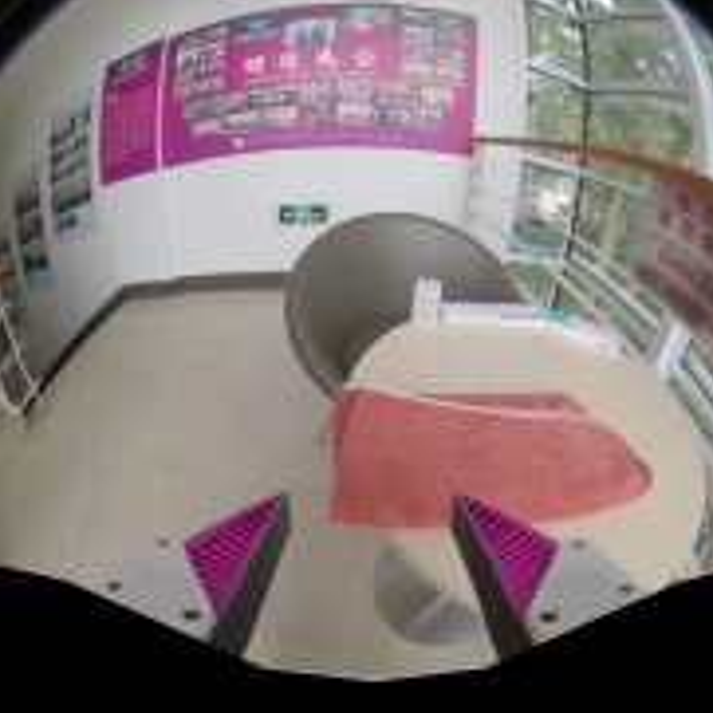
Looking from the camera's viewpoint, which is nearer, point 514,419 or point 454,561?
point 454,561

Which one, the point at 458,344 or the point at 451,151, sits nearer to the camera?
the point at 458,344

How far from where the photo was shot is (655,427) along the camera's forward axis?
372mm

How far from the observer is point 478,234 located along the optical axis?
224.2cm

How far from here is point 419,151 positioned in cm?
196.1

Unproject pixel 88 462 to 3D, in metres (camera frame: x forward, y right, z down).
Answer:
(1.162, -1.255, 0.472)

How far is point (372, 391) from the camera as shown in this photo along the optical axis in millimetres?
420

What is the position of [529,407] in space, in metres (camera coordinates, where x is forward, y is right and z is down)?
(0.405, 0.224, 0.065)

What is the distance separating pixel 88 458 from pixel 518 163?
10.121 feet

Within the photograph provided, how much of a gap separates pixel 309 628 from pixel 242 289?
2.340 metres

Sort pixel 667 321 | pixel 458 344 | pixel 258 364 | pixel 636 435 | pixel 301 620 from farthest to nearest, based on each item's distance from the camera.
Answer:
pixel 258 364 → pixel 667 321 → pixel 301 620 → pixel 458 344 → pixel 636 435

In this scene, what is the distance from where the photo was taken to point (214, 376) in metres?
1.705

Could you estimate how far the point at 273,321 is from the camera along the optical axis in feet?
7.111

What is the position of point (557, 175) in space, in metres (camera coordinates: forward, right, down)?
(2.009, 1.491, -1.397)

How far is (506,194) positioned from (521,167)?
27.8cm

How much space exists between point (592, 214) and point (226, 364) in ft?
9.240

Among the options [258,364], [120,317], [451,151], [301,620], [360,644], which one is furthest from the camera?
[120,317]

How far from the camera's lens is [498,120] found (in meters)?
1.769

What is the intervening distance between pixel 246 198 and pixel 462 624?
2.598m

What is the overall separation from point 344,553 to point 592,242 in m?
2.782

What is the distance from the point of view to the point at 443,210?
2.194 metres

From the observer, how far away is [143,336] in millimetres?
2047
